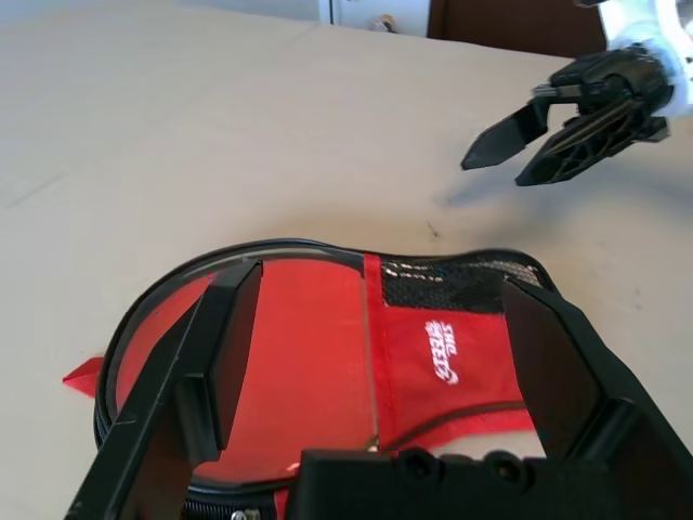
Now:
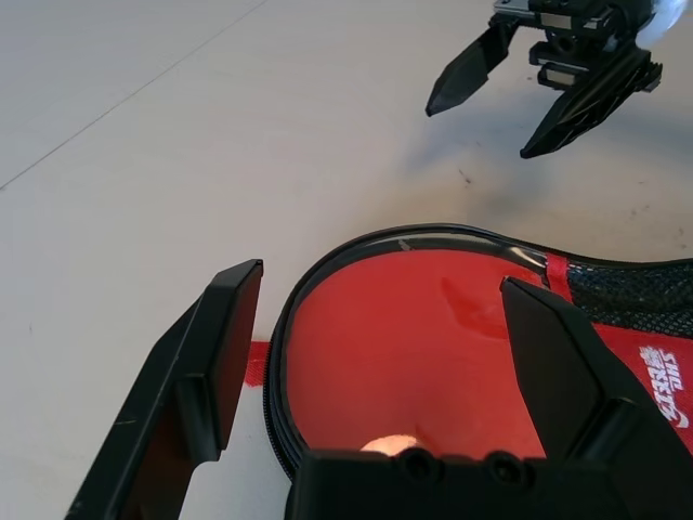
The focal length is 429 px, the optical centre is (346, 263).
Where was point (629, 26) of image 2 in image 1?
moved
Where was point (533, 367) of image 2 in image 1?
on the gripper
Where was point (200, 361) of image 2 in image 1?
on the gripper
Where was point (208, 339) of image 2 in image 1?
on the gripper
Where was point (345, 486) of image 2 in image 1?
on the gripper
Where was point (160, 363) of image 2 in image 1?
on the gripper
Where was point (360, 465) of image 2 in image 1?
on the gripper
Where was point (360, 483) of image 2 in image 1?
on the gripper
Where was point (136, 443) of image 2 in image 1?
on the gripper
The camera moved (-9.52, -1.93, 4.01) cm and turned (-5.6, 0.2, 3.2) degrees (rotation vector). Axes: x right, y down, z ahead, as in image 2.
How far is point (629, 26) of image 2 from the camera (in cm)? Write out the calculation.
In image 1: it moved, so can't triangulate
Depth ≈ 23.0 cm
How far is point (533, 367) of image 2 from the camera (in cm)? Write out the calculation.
In image 1: it moves with the camera, so can't triangulate
Depth ≈ 10.5 cm
